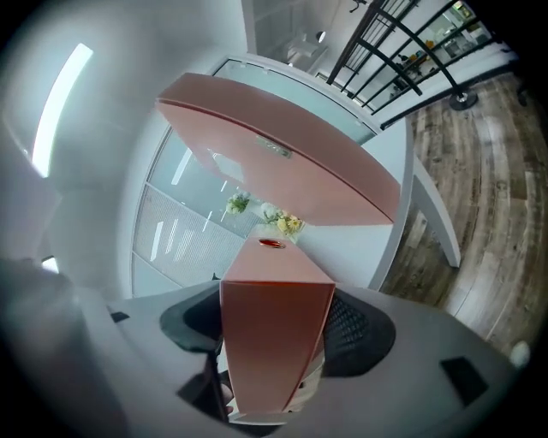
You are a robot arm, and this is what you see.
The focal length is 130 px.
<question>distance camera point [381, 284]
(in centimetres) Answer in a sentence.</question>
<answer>From where the picture was taken, point [381, 284] is about 12 cm away.</answer>
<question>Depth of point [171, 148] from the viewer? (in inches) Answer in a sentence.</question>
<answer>The range from the camera to point [171, 148] is 48 in.</answer>
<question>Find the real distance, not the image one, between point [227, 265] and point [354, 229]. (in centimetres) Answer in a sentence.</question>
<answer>The real-world distance between point [227, 265] and point [354, 229] is approximately 155 cm.</answer>
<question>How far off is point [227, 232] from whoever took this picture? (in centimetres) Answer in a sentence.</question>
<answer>Point [227, 232] is at a depth of 140 cm.</answer>
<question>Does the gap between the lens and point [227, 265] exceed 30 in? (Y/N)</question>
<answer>Y</answer>
